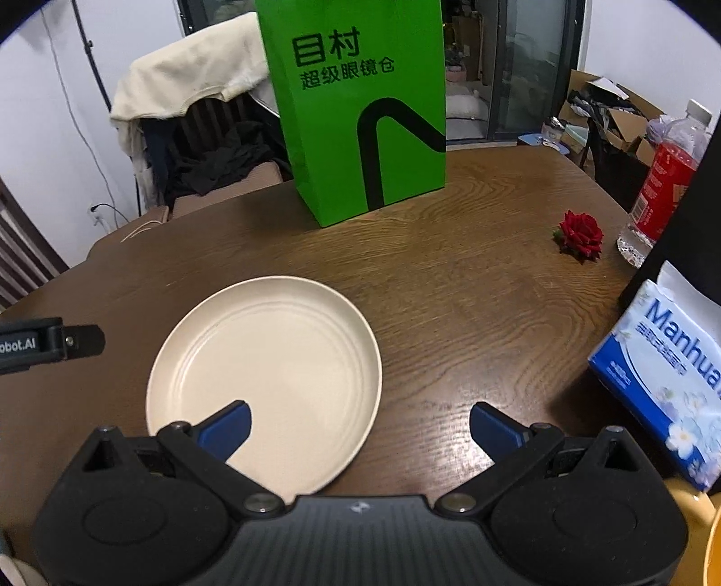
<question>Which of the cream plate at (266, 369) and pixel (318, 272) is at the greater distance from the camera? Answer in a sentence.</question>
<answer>I'd go with pixel (318, 272).</answer>
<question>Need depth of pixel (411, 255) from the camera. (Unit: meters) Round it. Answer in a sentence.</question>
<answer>It's about 0.33 m away.</answer>
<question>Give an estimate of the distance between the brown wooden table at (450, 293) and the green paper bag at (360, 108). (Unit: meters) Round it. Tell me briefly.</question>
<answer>Looks like 0.20 m.</answer>
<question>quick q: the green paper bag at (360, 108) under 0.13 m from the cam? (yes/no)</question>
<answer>No</answer>
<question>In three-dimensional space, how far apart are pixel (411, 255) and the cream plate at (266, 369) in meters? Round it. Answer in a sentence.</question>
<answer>The distance is about 0.18 m.</answer>
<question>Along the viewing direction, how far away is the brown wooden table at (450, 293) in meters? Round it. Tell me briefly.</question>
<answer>Roughly 0.30 m.</answer>
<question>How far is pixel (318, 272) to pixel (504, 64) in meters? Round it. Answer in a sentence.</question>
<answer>It's about 2.16 m.</answer>
